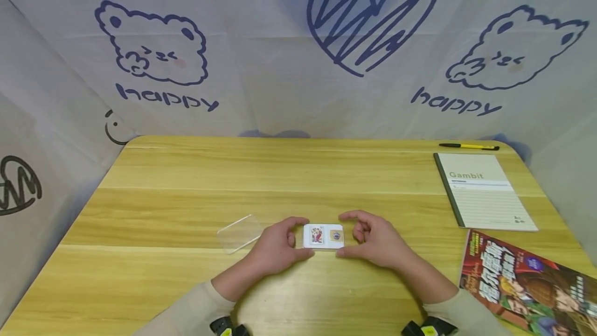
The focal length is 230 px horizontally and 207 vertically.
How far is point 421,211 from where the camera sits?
496 millimetres

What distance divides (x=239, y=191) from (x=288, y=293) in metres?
0.246

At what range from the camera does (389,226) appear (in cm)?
40.7

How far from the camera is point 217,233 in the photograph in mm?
463

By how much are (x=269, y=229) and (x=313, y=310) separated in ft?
0.523

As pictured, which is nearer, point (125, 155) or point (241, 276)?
point (241, 276)

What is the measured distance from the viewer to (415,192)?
0.526 meters

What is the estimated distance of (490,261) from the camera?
1.385ft

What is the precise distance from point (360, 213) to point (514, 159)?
453 mm

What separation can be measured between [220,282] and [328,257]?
194mm

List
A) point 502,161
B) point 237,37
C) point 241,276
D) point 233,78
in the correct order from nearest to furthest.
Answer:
point 241,276, point 237,37, point 233,78, point 502,161

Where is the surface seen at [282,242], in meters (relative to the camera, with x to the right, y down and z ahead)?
(-0.031, 0.139, 0.395)

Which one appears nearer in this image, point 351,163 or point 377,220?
point 377,220

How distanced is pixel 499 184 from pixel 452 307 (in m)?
0.364

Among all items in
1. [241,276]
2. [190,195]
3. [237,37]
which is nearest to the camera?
[241,276]

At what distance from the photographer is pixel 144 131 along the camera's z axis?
61.8 cm

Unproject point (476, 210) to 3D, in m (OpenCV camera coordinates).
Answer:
(0.369, 0.097, 0.490)

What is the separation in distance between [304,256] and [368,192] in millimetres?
214

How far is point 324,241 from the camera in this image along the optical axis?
0.449 meters

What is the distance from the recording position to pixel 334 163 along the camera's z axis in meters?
0.583

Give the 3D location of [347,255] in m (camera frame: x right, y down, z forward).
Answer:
(0.084, 0.173, 0.420)

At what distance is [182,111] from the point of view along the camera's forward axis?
554 millimetres

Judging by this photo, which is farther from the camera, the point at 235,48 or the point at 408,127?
the point at 408,127
